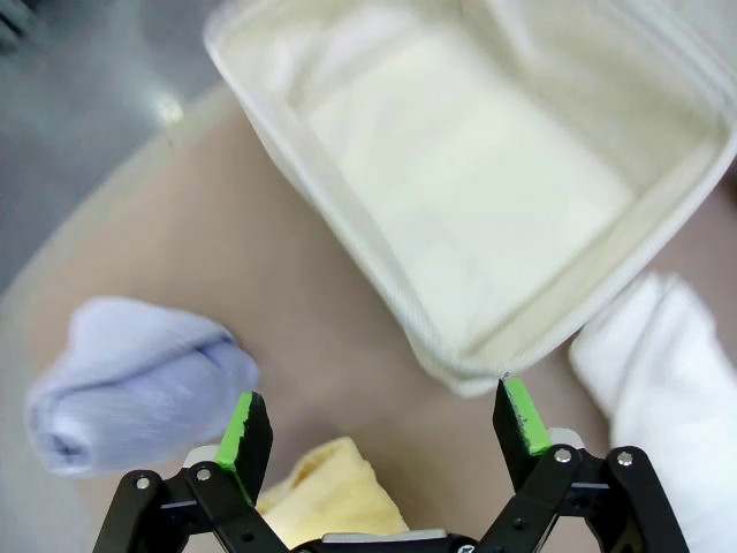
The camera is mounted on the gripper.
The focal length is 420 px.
> Of the spot at pixel (527,54) and the spot at pixel (442,67), which sits deeper in the scene?
The spot at pixel (442,67).
> Checking: how far is the spot at pixel (311,70) from my camera right now? Round it.
0.32 m.
> Let me know whether the spot at pixel (238,365) is farther from the camera than 0.2 m.
Yes.
> Who's farther from the camera here, the spot at pixel (561,454) or the spot at pixel (556,134)?
The spot at pixel (556,134).
> What's the depth of the spot at pixel (48,303) in this frame? Round it.
0.37 m.
